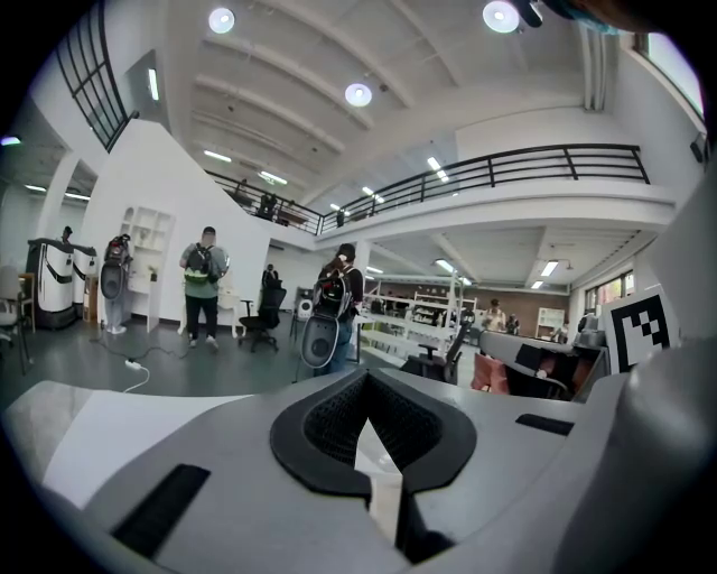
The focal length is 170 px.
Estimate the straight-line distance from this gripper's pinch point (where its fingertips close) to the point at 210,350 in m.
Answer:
2.891

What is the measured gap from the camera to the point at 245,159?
5.028m

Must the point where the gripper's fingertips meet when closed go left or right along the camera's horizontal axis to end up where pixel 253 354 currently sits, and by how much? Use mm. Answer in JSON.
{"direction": "left", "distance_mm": 1608}

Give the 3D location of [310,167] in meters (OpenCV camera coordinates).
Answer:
(-2.124, -4.857, 5.912)

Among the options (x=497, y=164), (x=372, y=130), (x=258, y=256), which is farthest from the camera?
(x=372, y=130)

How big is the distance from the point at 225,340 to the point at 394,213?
3.728 m

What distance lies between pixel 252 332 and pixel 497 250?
19.218ft

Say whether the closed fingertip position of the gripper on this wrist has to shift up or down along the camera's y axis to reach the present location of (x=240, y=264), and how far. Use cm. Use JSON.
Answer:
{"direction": "up", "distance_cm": 48.6}

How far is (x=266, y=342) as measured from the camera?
2.670 meters

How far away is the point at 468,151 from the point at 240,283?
5.053m

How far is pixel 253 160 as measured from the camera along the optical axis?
5.207 m

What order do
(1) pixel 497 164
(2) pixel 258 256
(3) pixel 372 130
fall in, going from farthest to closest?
(3) pixel 372 130 → (2) pixel 258 256 → (1) pixel 497 164

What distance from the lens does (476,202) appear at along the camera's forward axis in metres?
2.070

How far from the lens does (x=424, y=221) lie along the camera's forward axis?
2.708m

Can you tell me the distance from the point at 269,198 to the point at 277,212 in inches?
20.19

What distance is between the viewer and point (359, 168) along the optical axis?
4.594 meters

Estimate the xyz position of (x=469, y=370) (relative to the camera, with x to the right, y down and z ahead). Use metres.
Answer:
(2.382, 1.873, 3.193)

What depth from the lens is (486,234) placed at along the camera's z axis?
9.969ft

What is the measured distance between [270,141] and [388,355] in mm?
7694

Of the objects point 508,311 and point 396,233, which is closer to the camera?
point 396,233

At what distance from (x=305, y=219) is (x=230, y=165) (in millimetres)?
4703

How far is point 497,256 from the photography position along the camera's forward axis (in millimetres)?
3872

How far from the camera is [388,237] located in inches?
131.25

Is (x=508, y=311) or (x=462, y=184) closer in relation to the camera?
(x=462, y=184)

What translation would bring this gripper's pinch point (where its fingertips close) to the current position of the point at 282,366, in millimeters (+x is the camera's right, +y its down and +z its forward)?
(-1102, 1031, 1955)

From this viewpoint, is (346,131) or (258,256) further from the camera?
(346,131)

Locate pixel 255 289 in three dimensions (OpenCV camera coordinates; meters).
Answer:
(-2.116, 0.061, 3.027)
